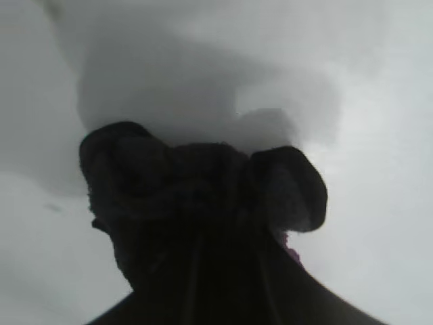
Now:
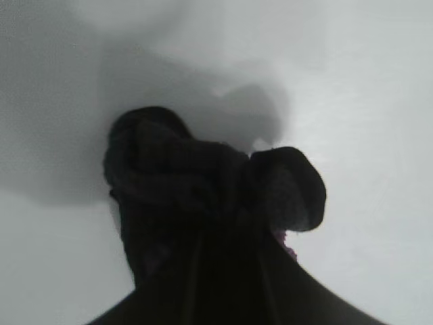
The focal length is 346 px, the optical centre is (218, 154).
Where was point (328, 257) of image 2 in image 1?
out of view
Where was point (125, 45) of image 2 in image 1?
out of view
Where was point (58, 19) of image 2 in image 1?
out of view
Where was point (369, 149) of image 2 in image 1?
out of view
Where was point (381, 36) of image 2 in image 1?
out of view
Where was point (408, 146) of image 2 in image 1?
out of view
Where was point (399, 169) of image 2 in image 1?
out of view
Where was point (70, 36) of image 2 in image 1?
out of view
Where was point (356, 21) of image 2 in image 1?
out of view
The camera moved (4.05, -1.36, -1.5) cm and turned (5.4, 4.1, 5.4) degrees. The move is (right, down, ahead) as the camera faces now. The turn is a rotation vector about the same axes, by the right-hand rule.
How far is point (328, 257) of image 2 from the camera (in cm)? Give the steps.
In image 1: out of view, so can't triangulate
Estimated depth ≈ 17.5 cm
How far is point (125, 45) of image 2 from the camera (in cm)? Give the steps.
In image 1: out of view, so can't triangulate
Estimated depth ≈ 13.0 cm
